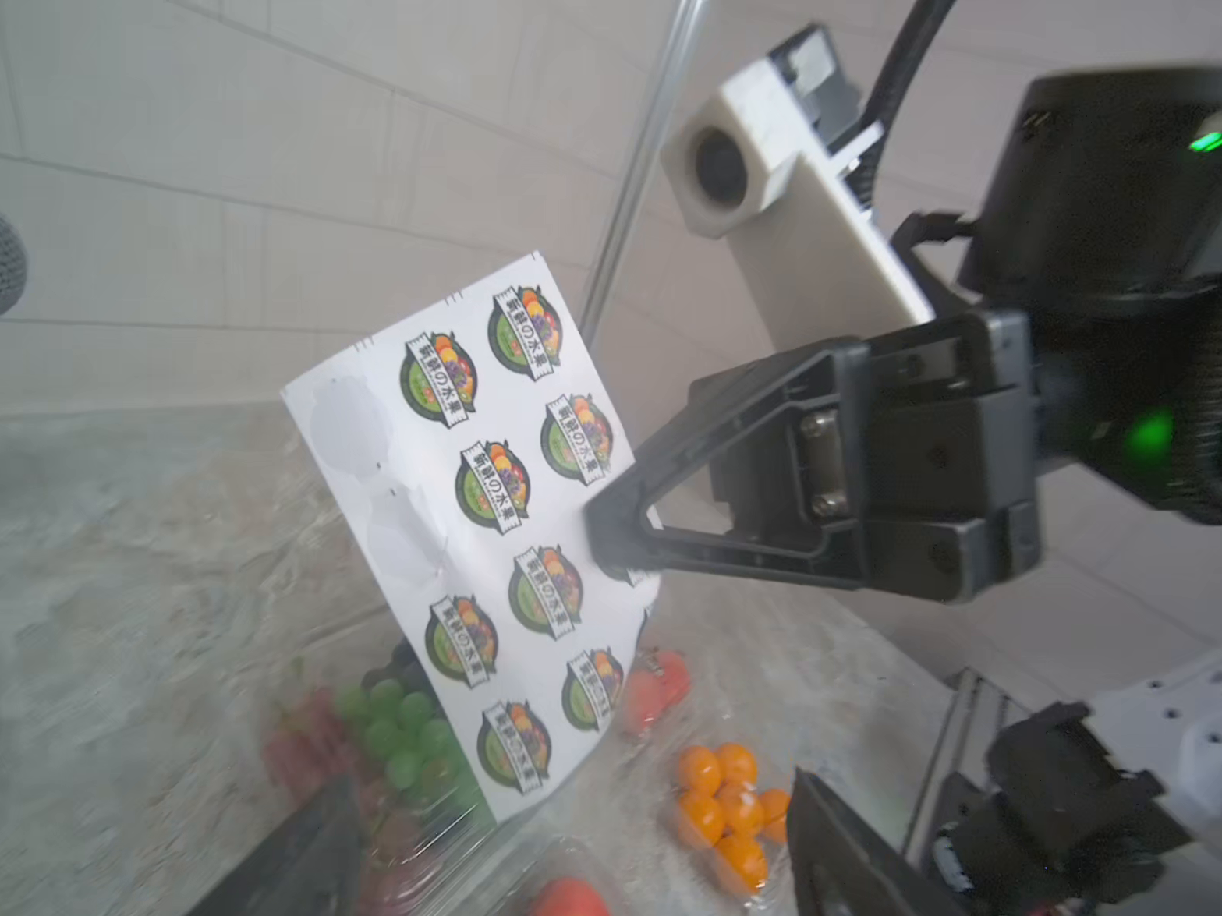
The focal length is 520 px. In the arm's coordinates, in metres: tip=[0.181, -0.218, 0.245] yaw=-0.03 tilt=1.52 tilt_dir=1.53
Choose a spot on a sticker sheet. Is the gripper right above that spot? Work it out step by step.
Sticker sheet: at (458, 423)
Spot straight below the gripper: below the picture
Error right in the picture ≈ -0.041 m
Error up in the picture ≈ 0.075 m
Picture right, in the arm's axes = (cos(yaw), sin(yaw)) = (cos(-0.03), sin(-0.03)) = (1.000, -0.030)
Picture up, in the arm's axes = (-sin(yaw), cos(yaw)) = (0.030, 1.000)
Move = error right × picture right + error up × picture up = -0.041 × (1.000, -0.030) + 0.075 × (0.030, 1.000) = (-0.039, 0.076) m
Goal = tip + move = (0.181, -0.218) + (-0.039, 0.076) = (0.142, -0.142) m
Distance to move = √((-0.039)² + 0.076²) = 0.085 m
Lined up (within 0.02 m)? 0.085 ≥ 0.02, so no
